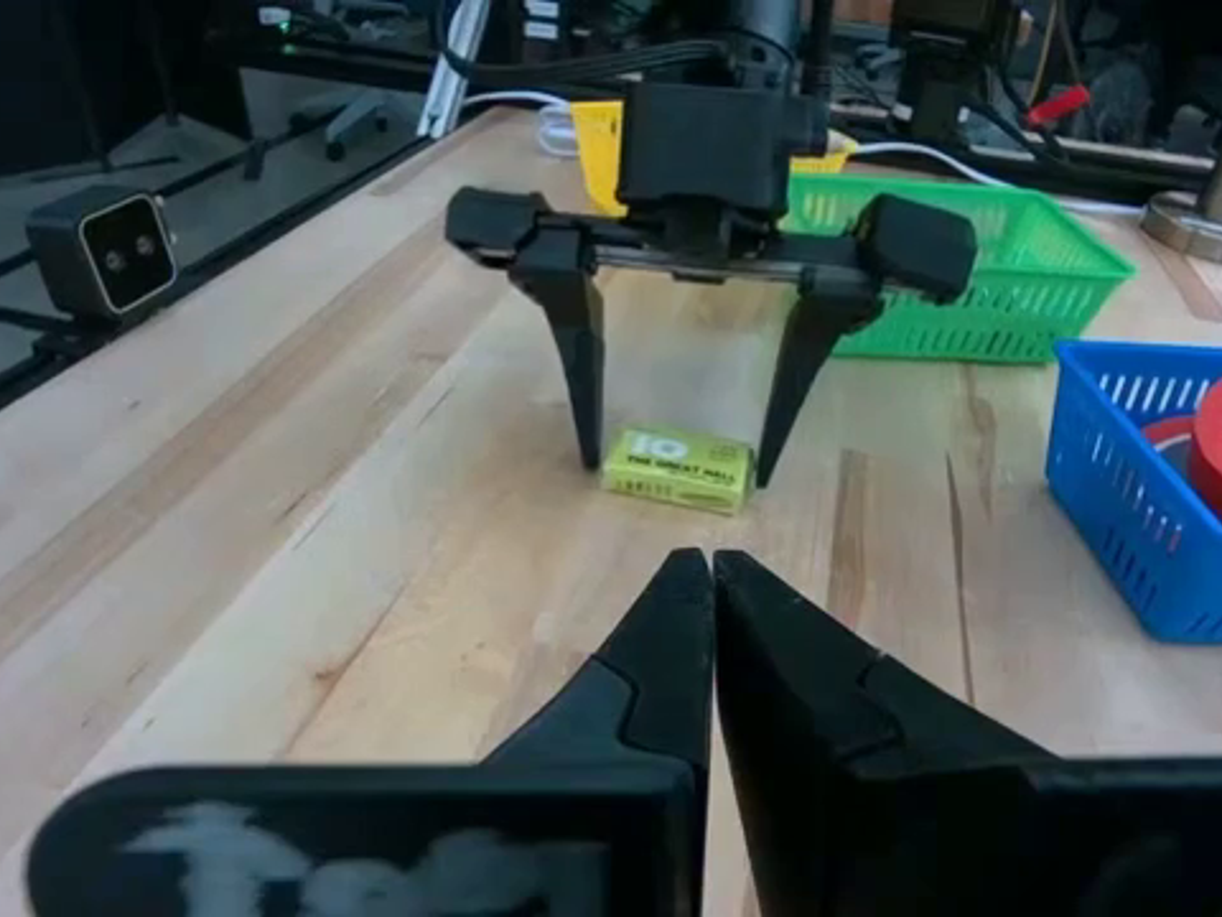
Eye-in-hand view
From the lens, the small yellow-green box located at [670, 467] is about 30.9 cm away.
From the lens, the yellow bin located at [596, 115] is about 52.3 cm away.
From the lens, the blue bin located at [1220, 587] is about 24.7 cm away.
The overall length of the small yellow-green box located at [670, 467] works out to 5.3 cm.
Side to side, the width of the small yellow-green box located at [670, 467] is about 2.7 cm.
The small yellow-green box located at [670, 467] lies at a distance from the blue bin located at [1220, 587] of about 17.8 cm.
